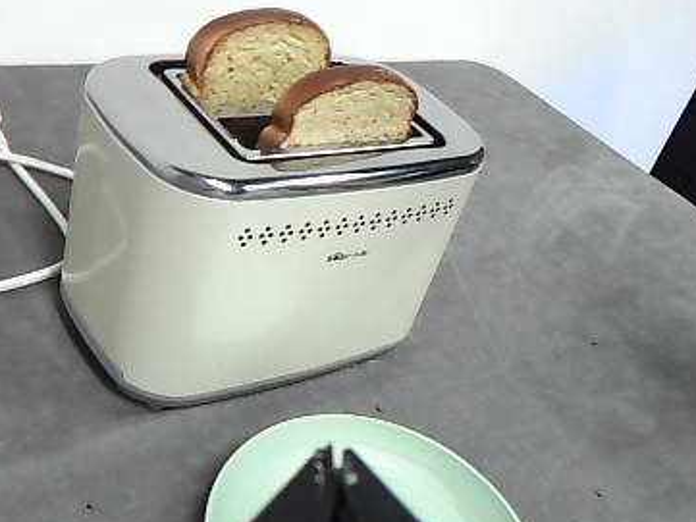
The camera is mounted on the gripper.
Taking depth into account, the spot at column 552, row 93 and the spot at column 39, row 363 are 110.8 centimeters apart.
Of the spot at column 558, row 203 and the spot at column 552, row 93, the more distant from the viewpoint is the spot at column 552, row 93.
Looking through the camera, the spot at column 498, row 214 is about 91.2 centimeters away.
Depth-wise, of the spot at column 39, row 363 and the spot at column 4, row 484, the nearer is the spot at column 4, row 484.
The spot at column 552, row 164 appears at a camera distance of 105.9 centimeters.
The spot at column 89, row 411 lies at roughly 54.1 centimeters from the camera.
